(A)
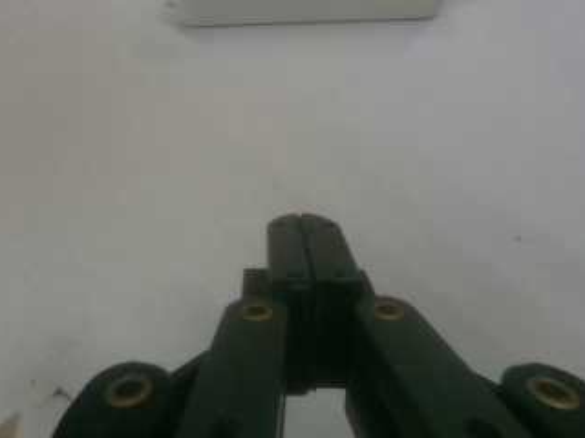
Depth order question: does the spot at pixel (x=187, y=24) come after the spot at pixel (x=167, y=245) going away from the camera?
Yep

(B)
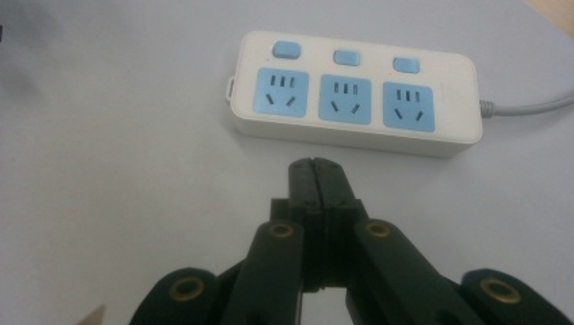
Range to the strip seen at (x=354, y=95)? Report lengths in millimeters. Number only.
195

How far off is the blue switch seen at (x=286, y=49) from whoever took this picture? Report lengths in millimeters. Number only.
202

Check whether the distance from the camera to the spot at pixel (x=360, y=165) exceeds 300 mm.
Nope

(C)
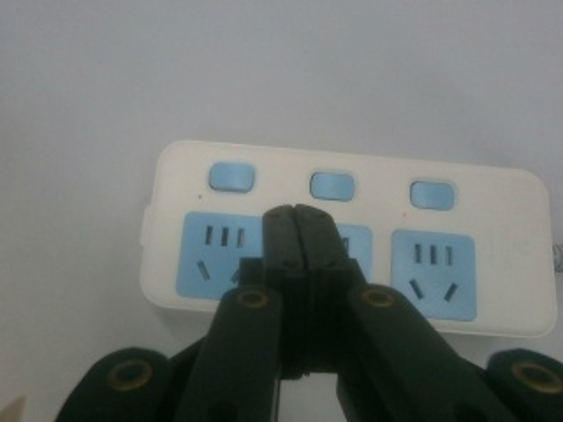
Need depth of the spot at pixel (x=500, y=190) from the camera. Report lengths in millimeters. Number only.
167

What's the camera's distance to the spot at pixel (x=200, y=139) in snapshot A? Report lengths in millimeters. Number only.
203

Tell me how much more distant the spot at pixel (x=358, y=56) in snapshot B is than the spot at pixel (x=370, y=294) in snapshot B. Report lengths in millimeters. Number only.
141

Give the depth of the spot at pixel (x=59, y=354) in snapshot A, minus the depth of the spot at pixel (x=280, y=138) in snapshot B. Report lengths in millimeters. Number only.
-61

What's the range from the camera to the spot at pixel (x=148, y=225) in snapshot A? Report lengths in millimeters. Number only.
179

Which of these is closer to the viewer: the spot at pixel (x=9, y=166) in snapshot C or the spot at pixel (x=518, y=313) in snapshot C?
spot at pixel (x=518, y=313) in snapshot C

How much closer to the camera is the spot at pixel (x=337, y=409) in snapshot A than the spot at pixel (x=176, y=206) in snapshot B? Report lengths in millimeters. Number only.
47

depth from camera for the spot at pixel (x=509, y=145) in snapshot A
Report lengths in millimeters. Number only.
212

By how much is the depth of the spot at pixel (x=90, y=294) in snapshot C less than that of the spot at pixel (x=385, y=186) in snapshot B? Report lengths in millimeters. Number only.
35

